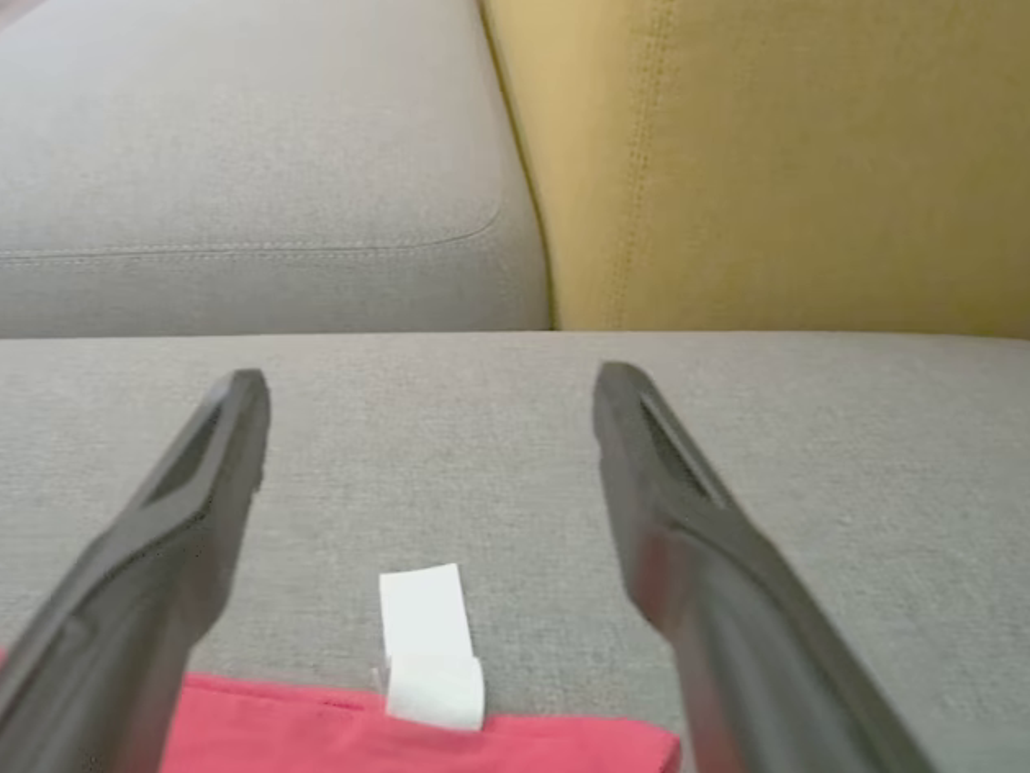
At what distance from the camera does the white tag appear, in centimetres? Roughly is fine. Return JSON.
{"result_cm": 23}

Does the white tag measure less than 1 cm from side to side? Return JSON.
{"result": false}

